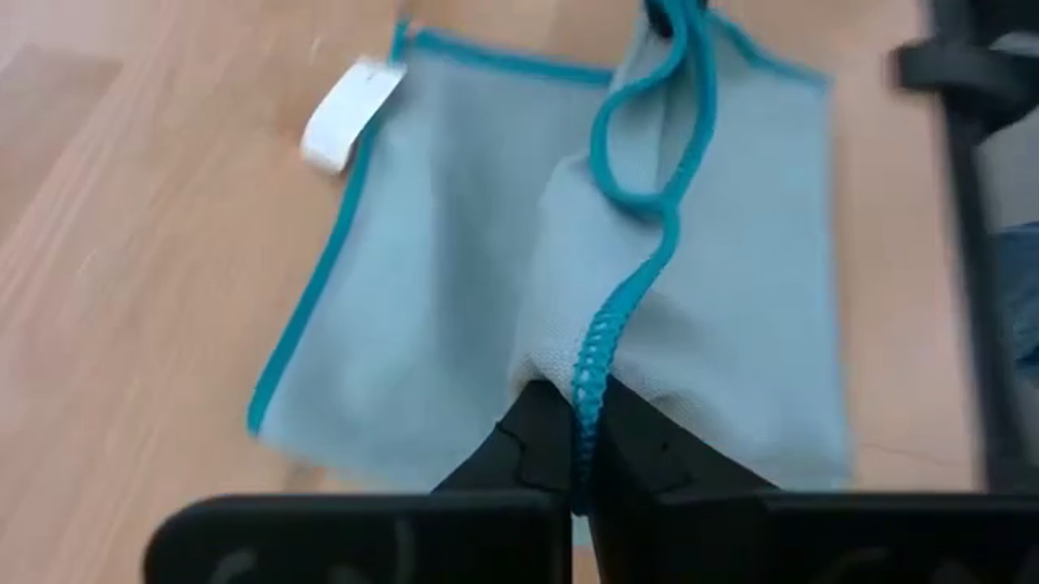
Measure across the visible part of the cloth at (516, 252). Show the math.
True size ≈ 20.4 cm
Edges: (323, 253), (831, 251)
Apparent size = sqrt((831 - 323)^2 + (253 - 251)^2) = 508 px
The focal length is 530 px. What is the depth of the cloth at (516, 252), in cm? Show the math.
Distance from the camera = focal length * true size / apparent size = 530 * 20.4 / 508 = 21.3 cm
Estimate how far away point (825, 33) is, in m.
0.265
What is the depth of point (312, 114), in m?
0.232
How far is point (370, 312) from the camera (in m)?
0.195
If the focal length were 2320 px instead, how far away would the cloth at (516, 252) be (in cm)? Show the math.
Distance from the camera = focal length * true size / apparent size = 2320 * 20.4 / 508 = 93.2 cm
